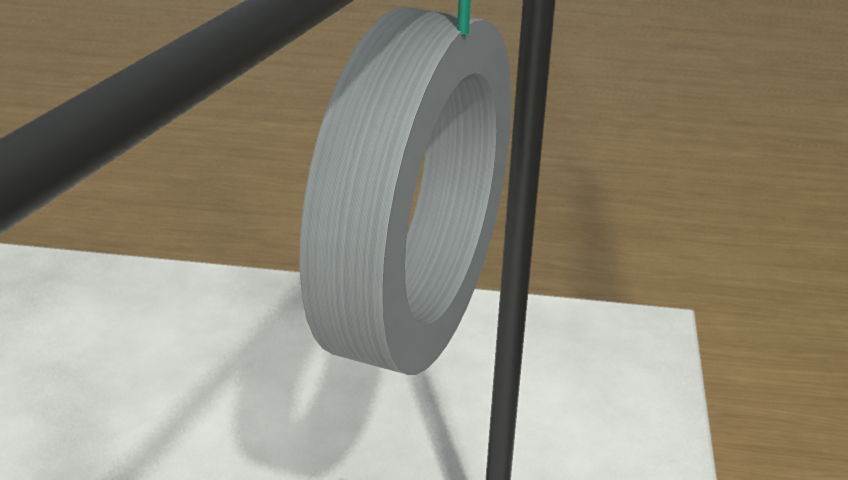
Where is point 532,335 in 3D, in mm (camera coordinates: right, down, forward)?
(64, 56, 668)

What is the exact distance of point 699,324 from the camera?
2.20m

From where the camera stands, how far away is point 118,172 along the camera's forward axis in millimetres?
2662

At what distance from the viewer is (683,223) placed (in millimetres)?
2537

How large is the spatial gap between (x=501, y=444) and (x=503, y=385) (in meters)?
0.03

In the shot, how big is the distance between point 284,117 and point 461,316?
2628 millimetres

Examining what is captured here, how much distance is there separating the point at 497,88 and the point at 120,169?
2438 millimetres

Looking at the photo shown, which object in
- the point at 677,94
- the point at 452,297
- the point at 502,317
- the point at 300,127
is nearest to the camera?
the point at 452,297

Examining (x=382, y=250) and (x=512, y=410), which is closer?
(x=382, y=250)

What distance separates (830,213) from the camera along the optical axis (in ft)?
8.52

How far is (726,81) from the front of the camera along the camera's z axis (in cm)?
325.3

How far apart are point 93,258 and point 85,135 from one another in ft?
1.93

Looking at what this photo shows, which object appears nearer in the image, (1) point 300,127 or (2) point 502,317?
(2) point 502,317

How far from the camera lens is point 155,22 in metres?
3.52

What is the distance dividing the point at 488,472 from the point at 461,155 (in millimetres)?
161

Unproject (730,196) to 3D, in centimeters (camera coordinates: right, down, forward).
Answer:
(71.6, -10.2, 265.4)

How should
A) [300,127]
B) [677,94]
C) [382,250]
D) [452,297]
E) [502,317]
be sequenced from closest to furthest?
[382,250] → [452,297] → [502,317] → [300,127] → [677,94]

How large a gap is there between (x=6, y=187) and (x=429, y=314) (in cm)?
21.4

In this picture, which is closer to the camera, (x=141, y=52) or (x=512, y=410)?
(x=512, y=410)

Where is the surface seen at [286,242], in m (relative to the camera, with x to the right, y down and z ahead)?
(-0.292, 0.005, 2.414)

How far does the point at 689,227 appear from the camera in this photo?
252.2 centimetres

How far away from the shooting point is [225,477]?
0.56 metres

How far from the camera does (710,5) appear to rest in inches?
150.41
